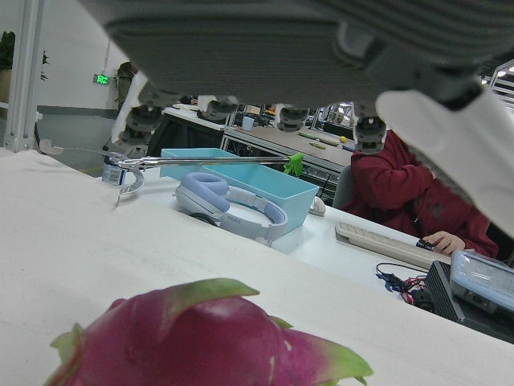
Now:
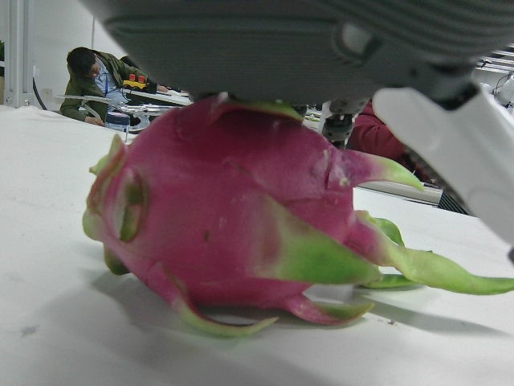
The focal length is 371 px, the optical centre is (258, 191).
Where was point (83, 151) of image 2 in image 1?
[71, 224]
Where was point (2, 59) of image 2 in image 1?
[7, 102]
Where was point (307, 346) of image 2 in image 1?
out of view
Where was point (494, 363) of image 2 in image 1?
out of view
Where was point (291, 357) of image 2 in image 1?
out of view
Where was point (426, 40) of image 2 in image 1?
on the gripper
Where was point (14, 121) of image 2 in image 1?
[9, 173]
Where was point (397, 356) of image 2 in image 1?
out of view
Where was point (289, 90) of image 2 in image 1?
on the gripper
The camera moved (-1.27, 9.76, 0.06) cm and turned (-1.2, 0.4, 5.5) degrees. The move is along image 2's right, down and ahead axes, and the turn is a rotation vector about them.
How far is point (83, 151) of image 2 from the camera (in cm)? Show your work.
Match in image 1: (71, 224)
Lens distortion: small
With the camera's turn undone = (71, 224) rotated by (1.2, -0.4, -5.5) degrees = (72, 234)
Shift in y = 234 - 151 = 83 px
Pixels from centre = 234 - 191 = 43 px
Depth = (focal length * move down - pixels from centre * move ahead) / shift = (371 * 9.76 - 43 * 0.06) / 83 = (3620.96 - 2.58) / 83 = 3618.38 / 83 = 43.6 cm
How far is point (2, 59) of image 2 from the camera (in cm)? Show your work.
Match in image 1: (7, 102)
Lens distortion: small
With the camera's turn undone = (7, 102) rotated by (1.2, -0.4, -5.5) degrees = (-6, 118)
Shift in y = 118 - 59 = 59 px
Pixels from centre = 118 - 191 = -73 px
Depth = (focal length * move down - pixels from centre * move ahead) / shift = (371 * 9.76 - (-73) * 0.06) / 59 = (3620.96 - (-4.38)) / 59 = 3625.34 / 59 = 61.4 cm
